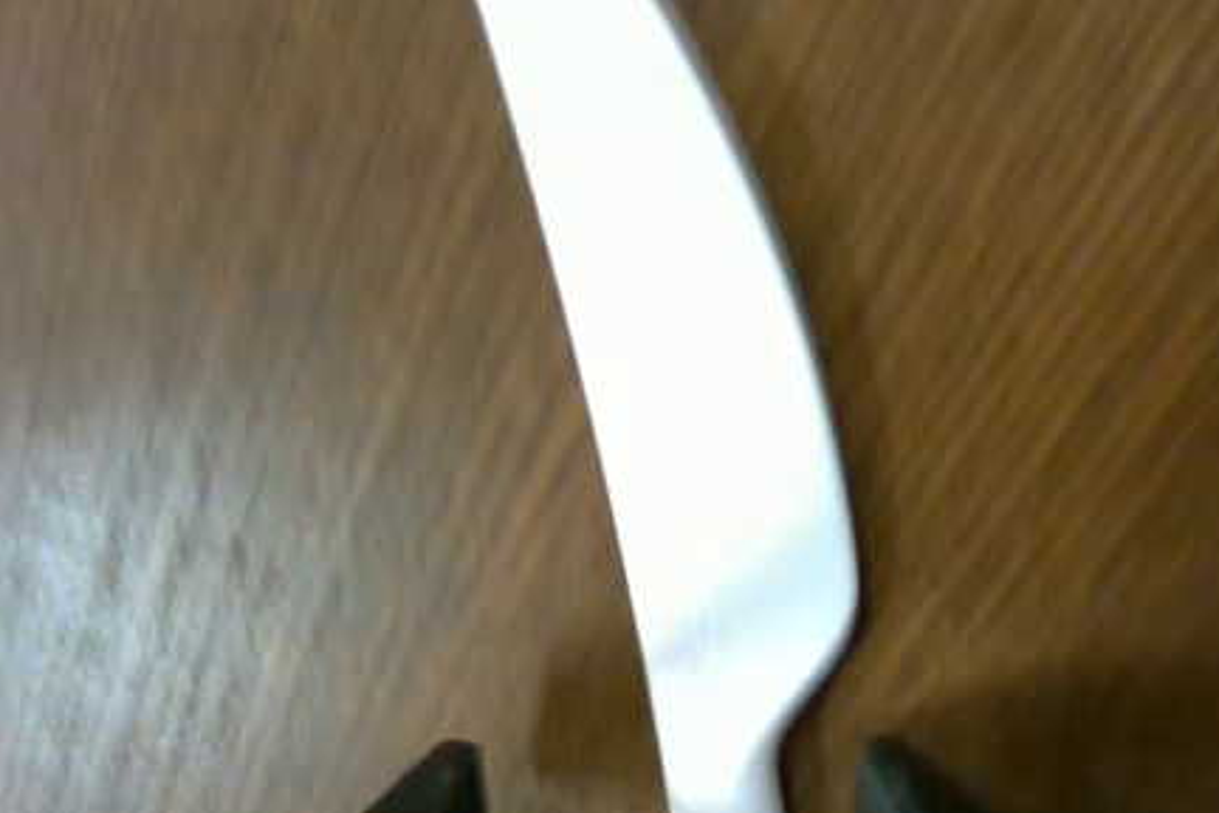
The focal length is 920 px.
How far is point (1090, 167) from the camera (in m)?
0.077
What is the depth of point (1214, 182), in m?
0.076
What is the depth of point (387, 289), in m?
0.090
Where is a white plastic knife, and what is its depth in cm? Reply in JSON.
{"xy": [664, 249], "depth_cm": 8.3}
